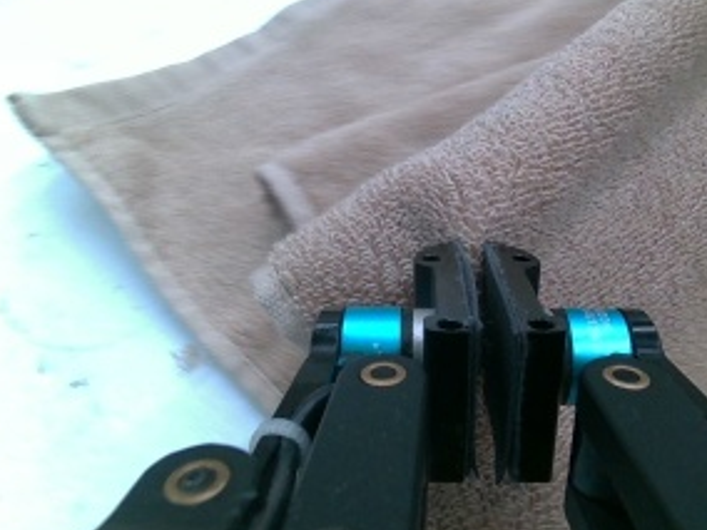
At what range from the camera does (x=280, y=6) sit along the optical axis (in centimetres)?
27.2

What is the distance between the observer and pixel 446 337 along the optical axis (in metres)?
0.078

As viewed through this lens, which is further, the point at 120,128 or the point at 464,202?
the point at 120,128

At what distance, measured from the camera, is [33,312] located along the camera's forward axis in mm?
184

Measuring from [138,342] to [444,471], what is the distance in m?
0.121

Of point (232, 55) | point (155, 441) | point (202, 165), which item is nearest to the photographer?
point (155, 441)

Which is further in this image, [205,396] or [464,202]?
[205,396]

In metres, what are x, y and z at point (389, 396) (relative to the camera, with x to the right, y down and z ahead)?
(0.005, 0.016, 0.067)

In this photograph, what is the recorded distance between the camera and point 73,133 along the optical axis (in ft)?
0.689

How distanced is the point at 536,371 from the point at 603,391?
0.46 inches

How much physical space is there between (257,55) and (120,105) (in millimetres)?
63

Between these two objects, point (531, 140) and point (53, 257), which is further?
point (53, 257)

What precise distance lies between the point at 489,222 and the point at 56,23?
0.868 ft

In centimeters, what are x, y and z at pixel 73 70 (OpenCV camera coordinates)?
(-12.5, -8.8, 25.8)

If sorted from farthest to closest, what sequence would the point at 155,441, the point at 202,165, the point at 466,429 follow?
1. the point at 202,165
2. the point at 155,441
3. the point at 466,429

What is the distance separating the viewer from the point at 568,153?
13.3 cm

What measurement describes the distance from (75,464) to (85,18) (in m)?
0.227

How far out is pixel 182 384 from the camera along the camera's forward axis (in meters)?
0.162

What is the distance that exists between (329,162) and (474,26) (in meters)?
0.111

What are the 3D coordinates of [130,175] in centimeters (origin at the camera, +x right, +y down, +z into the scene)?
(-7.8, -3.2, 20.1)

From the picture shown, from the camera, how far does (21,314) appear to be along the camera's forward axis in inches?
7.24

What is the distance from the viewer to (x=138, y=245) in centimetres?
18.5

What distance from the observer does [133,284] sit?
184 mm
